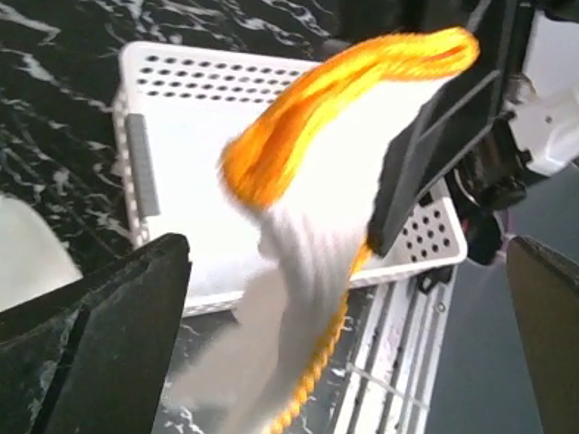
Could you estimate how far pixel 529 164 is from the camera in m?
0.532

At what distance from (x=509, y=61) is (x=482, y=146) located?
38.0 centimetres

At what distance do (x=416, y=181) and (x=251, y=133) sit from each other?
78 millimetres

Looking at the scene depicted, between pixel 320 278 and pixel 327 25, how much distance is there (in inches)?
23.85

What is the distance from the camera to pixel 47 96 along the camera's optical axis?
19.28 inches

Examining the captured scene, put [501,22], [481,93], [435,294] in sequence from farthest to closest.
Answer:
[435,294], [481,93], [501,22]

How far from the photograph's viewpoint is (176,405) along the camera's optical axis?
44.4 centimetres

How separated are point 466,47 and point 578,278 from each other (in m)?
0.075

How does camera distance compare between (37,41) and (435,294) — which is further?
(435,294)

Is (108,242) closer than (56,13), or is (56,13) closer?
(108,242)

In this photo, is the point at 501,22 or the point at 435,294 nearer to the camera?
the point at 501,22

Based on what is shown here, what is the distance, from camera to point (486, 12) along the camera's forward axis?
17.6cm

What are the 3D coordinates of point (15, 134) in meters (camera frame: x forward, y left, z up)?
(0.465, 0.211, 0.064)

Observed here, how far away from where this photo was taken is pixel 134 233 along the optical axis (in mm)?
464

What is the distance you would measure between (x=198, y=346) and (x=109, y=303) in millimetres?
375

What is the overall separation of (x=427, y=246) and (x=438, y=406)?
0.505 ft

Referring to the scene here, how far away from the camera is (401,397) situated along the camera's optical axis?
0.542m

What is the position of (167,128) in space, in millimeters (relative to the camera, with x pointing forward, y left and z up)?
(525, 108, 79)

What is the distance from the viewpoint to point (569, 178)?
825 millimetres

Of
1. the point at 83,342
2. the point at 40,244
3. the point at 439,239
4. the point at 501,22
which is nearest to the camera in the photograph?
the point at 83,342

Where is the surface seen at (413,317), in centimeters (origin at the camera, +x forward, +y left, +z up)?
(58.5, -12.6, -10.2)

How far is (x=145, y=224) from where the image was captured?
40.4cm

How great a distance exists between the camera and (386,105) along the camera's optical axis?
0.142 metres
